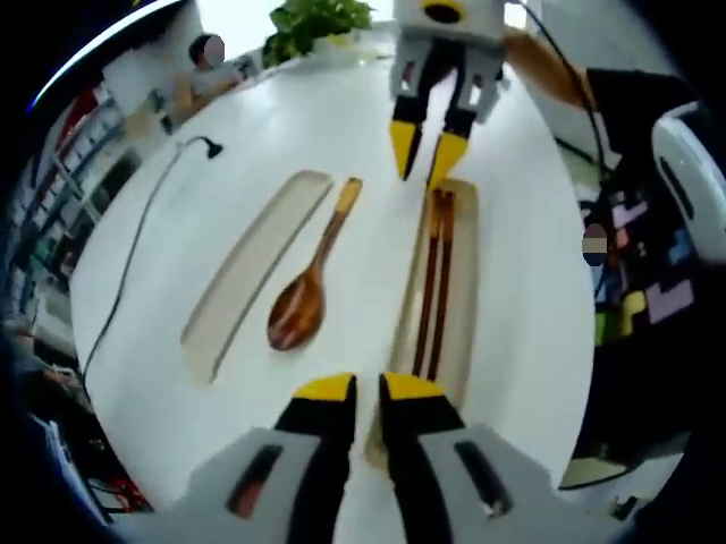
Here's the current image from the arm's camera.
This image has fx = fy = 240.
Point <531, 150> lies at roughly 269 millimeters from the camera.
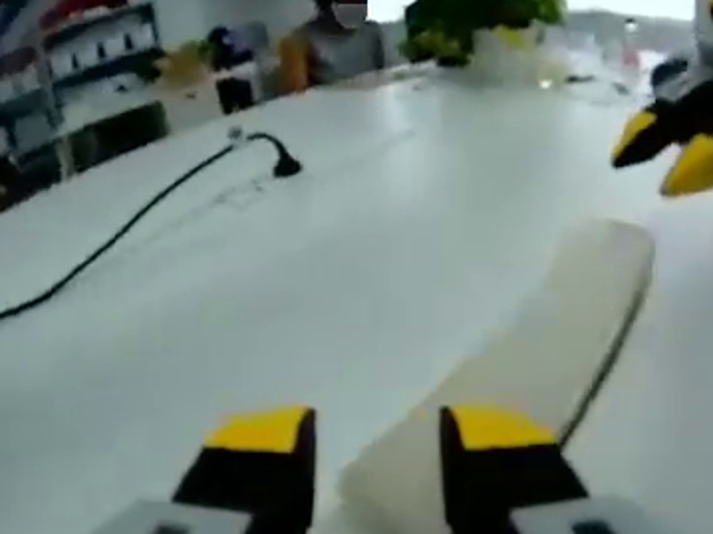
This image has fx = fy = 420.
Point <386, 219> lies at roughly 364 millimeters from the camera.
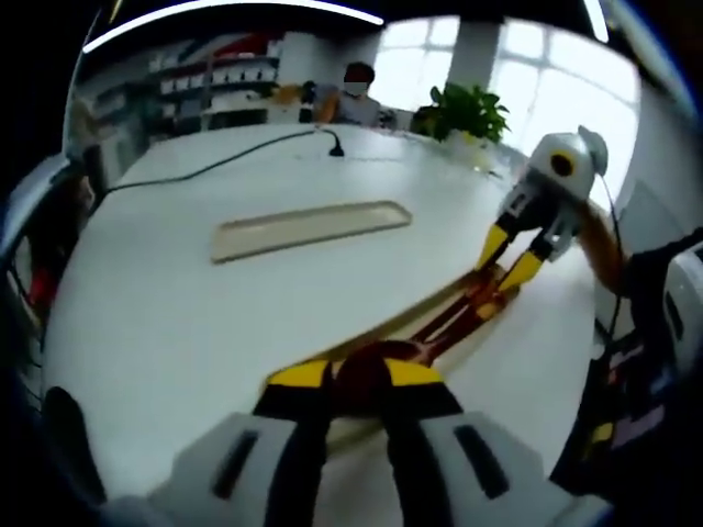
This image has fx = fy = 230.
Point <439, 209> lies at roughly 356 millimeters from the camera.
